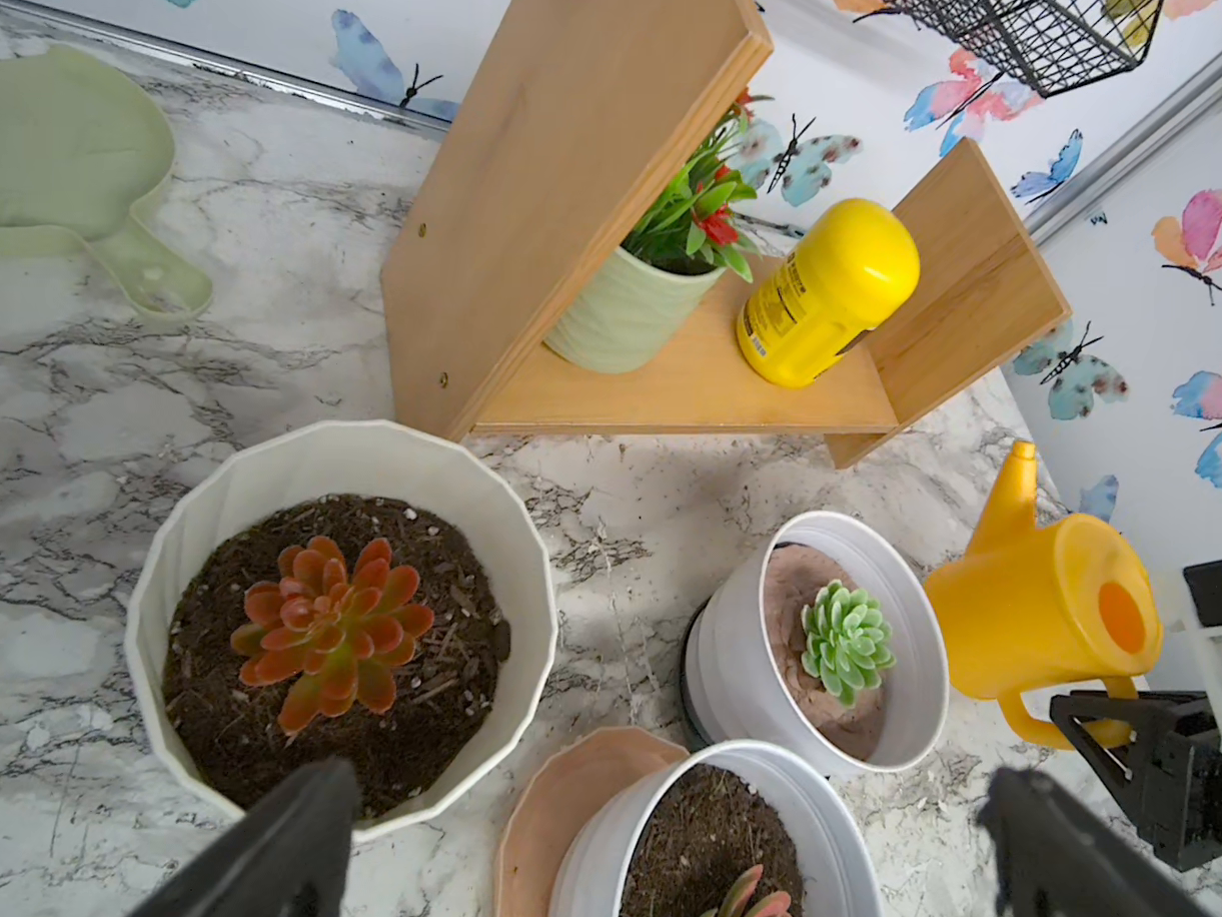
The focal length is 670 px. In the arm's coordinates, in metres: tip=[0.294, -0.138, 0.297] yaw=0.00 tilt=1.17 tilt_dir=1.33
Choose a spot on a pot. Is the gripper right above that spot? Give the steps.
Pot: pixel (336, 454)
Going straight down, the gripper lands at: (346, 904)
Error right in the picture: about -0.058 m
Error up in the picture: about 0.137 m
Picture right, in the arm's axes = (cos(yaw), sin(yaw)) = (cos(0.00), sin(0.00)) = (1.000, 0.000)
Picture up, in the arm's axes = (-sin(yaw), cos(yaw)) = (0.000, 1.000)
Move = error right * picture right + error up * picture up = -0.058 * (1.000, 0.000) + 0.137 * (0.000, 1.000) = (-0.058, 0.137) m
Target = tip + move = (0.294, -0.138) + (-0.058, 0.137) = (0.236, -0.001) m
Distance to move = sqrt((-0.058)^2 + 0.137^2) = 0.149 m
Lined up (within 0.02 m)? 0.149 >= 0.02, so no
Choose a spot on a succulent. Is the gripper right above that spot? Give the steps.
Succulent: pixel (330, 626)
Going straight down, the gripper lands at: (346, 904)
Error right in the picture: about -0.042 m
Error up in the picture: about 0.073 m
Picture right, in the arm's axes = (cos(yaw), sin(yaw)) = (cos(0.00), sin(0.00)) = (1.000, 0.000)
Picture up, in the arm's axes = (-sin(yaw), cos(yaw)) = (0.000, 1.000)
Move = error right * picture right + error up * picture up = -0.042 * (1.000, 0.000) + 0.073 * (0.000, 1.000) = (-0.042, 0.073) m
Target = tip + move = (0.294, -0.138) + (-0.042, 0.073) = (0.252, -0.065) m
Distance to move = sqrt((-0.042)^2 + 0.073^2) = 0.084 m
Lined up (within 0.02 m)? 0.084 >= 0.02, so no
